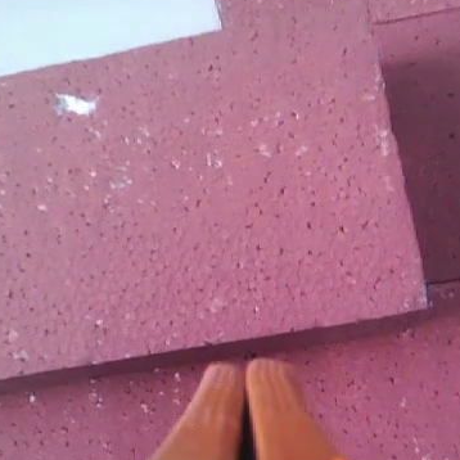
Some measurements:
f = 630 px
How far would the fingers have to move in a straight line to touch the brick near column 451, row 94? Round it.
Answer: About 20 centimetres.
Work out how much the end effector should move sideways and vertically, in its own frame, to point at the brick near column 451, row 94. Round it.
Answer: 9 centimetres to the right; 4 centimetres up.
